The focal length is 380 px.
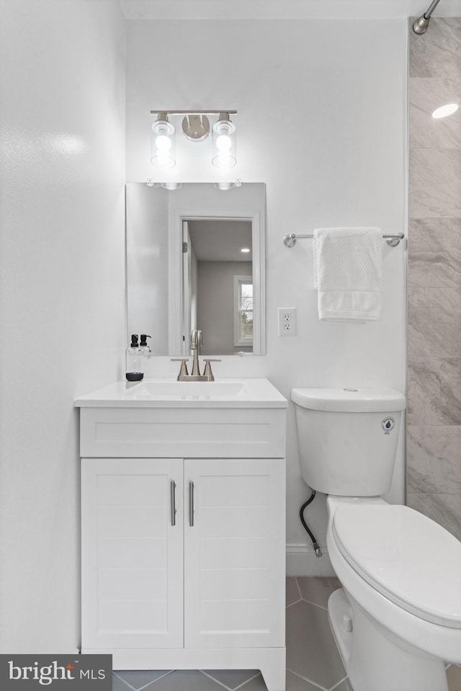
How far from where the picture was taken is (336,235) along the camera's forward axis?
1512 mm

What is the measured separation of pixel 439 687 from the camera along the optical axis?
0.96 m

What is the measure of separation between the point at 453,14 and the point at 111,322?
76.4 inches

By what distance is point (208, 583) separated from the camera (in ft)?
3.56

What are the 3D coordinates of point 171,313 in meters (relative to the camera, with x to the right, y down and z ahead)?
(-0.26, -0.14, 1.66)

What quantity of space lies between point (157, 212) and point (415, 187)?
1113 millimetres

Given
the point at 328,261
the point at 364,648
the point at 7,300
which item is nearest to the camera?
the point at 7,300

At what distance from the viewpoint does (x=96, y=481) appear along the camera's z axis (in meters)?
1.10

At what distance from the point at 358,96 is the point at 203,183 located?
0.77 m

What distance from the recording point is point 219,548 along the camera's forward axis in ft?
3.56

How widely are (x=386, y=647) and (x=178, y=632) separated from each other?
566mm

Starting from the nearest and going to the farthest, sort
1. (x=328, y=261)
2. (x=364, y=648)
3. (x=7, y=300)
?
(x=7, y=300) < (x=364, y=648) < (x=328, y=261)

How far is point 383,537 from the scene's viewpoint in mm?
1052

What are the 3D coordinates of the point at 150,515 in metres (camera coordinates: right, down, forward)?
(-0.23, 0.49, 1.09)

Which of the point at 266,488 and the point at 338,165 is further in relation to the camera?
the point at 338,165

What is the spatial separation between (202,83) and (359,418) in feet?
5.07

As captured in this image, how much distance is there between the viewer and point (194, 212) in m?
1.65

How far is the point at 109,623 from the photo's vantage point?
1.09 metres

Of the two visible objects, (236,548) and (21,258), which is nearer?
(21,258)

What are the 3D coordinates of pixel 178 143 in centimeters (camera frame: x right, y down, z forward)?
(-23, -89, 167)

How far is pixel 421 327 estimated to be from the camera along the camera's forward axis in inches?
64.1

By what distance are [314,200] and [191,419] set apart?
111 centimetres

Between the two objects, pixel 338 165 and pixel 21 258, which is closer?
pixel 21 258
